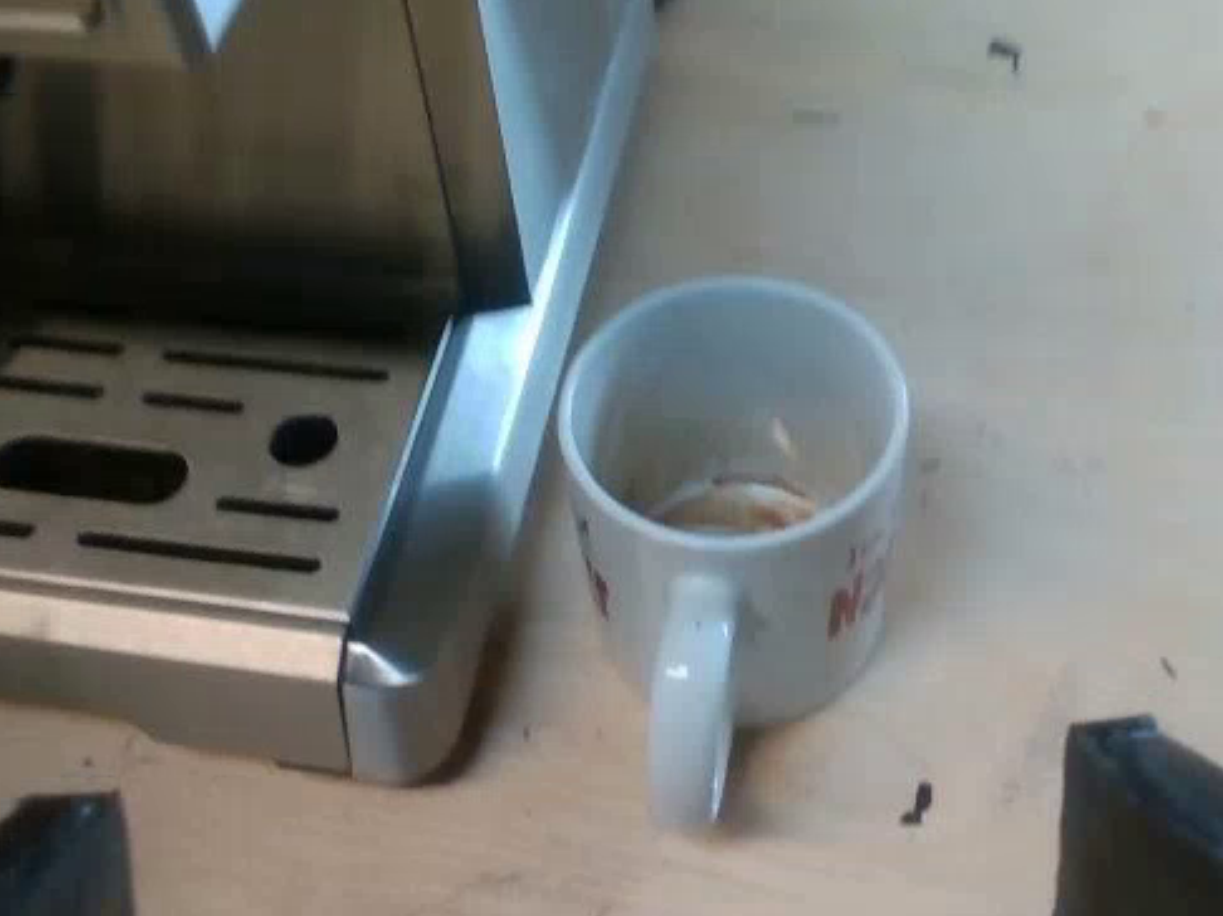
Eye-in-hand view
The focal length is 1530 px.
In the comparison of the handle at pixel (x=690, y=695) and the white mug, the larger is the white mug.
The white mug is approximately 8 centimetres in width.
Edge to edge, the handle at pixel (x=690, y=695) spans 2 centimetres.
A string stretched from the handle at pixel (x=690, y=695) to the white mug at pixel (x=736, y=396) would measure 10 centimetres.
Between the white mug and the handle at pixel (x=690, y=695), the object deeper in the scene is the white mug.
